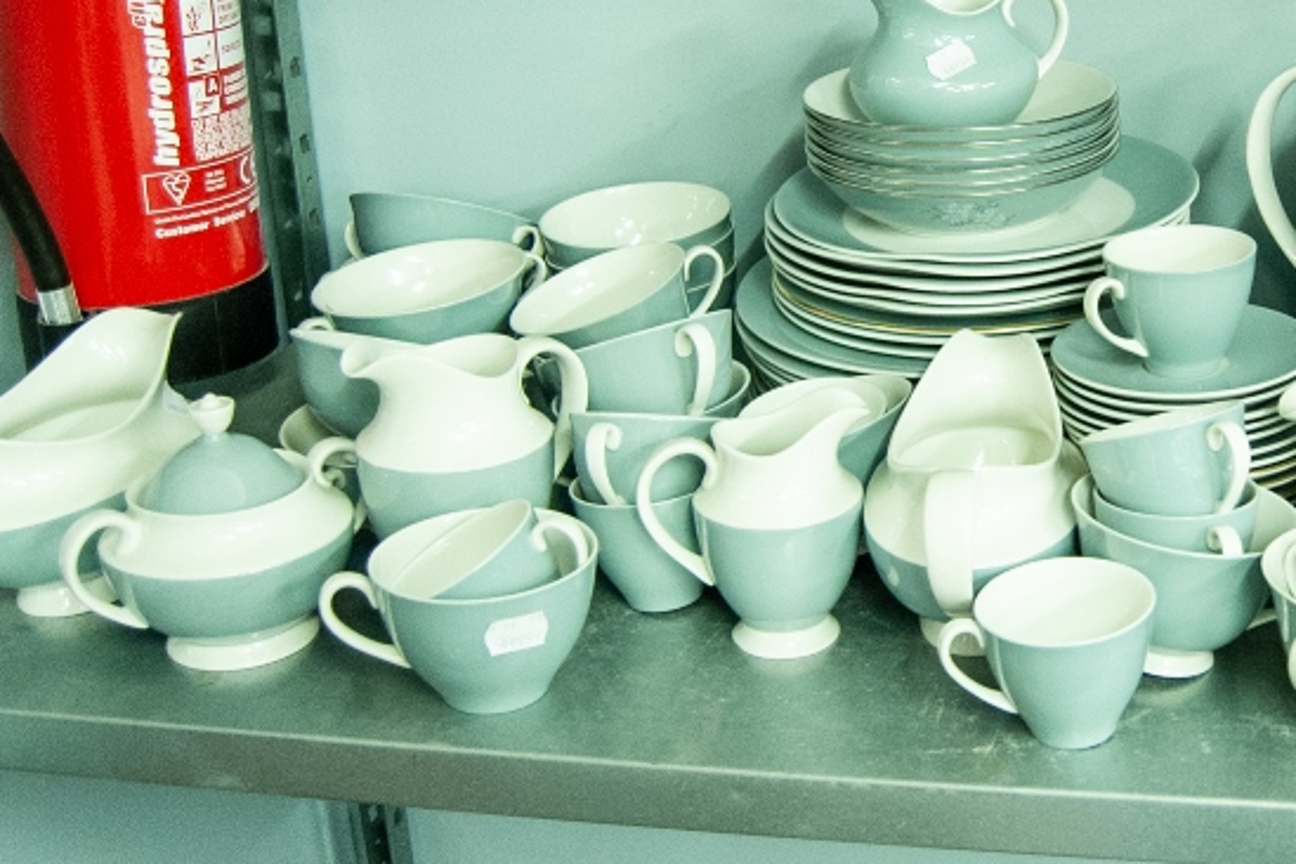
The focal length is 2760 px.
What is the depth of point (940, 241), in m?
1.404
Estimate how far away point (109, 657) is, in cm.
128.8
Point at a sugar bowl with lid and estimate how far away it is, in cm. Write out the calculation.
Pixel: (220, 546)
Opposite edges: (79, 600), (350, 499)
Size in pixels = sqrt((350 - 79)**2 + (600 - 499)**2) = 289 px
Physical size ~ 13.2 cm
Distance = focal length * physical size / size in pixels = 2760 * 13.2 / 289 = 126.1 cm
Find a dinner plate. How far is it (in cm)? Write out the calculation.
Pixel: (1061, 232)
Opposite edges: (792, 232), (1193, 199)
Size in pixels = sqrt((1193 - 792)**2 + (232 - 199)**2) = 402 px
Physical size ~ 21.0 cm
Distance = focal length * physical size / size in pixels = 2760 * 21.0 / 402 = 144.2 cm
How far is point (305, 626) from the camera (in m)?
1.293
